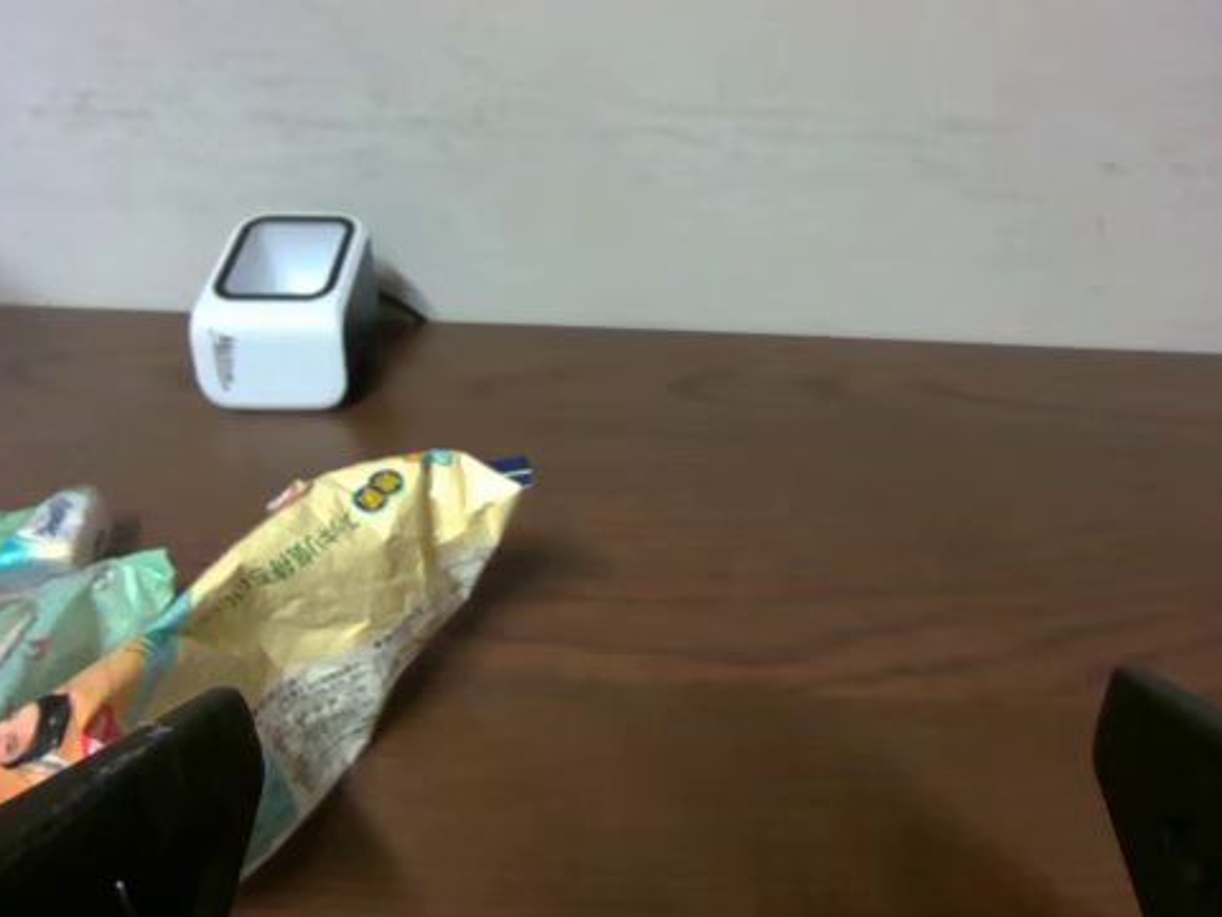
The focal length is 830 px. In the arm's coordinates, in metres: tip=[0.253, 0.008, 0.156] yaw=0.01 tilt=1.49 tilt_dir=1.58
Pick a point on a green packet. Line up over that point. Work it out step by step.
Green packet: pixel (59, 627)
Going straight down, the gripper lands: below the image
Gap right in the image ≈ -0.202 m
Gap up in the image ≈ 0.146 m
Image right, in the arm's axes = (cos(yaw), sin(yaw)) = (cos(0.01), sin(0.01)) = (1.000, 0.010)
Image up, in the arm's axes = (-sin(yaw), cos(yaw)) = (-0.010, 1.000)
Move = gap right × image right + gap up × image up = -0.202 × (1.000, 0.010) + 0.146 × (-0.010, 1.000) = (-0.203, 0.144) m
Goal = tip + move = (0.253, 0.008) + (-0.203, 0.144) = (0.050, 0.152) m
Distance to move = √((-0.203)² + 0.144²) = 0.249 m
Lined up before moving (within 0.02 m)? 0.249 ≥ 0.02, so no
